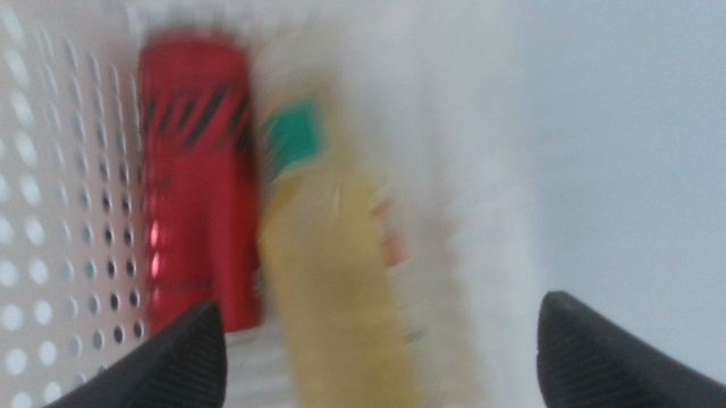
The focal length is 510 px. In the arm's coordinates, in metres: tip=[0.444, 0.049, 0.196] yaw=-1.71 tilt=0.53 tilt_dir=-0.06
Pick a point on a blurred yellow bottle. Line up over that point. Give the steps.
Blurred yellow bottle: at (335, 283)
Spot straight below the gripper: (390, 306)
Gap right in the image ≈ -0.024 m
Gap up in the image ≈ 0.010 m
Image right, in the arm's axes = (cos(yaw), sin(yaw)) = (cos(-1.71), sin(-1.71)) = (-0.139, -0.990)
Image up, in the arm's axes = (-sin(yaw), cos(yaw)) = (0.990, -0.139)
Move = gap right × image right + gap up × image up = -0.024 × (-0.139, -0.990) + 0.010 × (0.990, -0.139) = (0.013, 0.022) m
Goal = tip + move = (0.444, 0.049) + (0.013, 0.022) = (0.457, 0.071) m
Length of the move = √(0.013² + 0.022²) = 0.026 m
Lined up already (within 0.02 m)? 0.026 ≥ 0.02, so no
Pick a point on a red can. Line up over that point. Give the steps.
Red can: at (199, 193)
Spot straight below the gripper: (390, 306)
Gap right in the image ≈ -0.091 m
Gap up in the image ≈ 0.057 m
Image right, in the arm's axes = (cos(yaw), sin(yaw)) = (cos(-1.71), sin(-1.71)) = (-0.139, -0.990)
Image up, in the arm's axes = (-sin(yaw), cos(yaw)) = (0.990, -0.139)
Move = gap right × image right + gap up × image up = -0.091 × (-0.139, -0.990) + 0.057 × (0.990, -0.139) = (0.069, 0.082) m
Goal = tip + move = (0.444, 0.049) + (0.069, 0.082) = (0.513, 0.131) m
Length of the move = √(0.069² + 0.082²) = 0.107 m
Lined up already (within 0.02 m)? 0.107 ≥ 0.02, so no
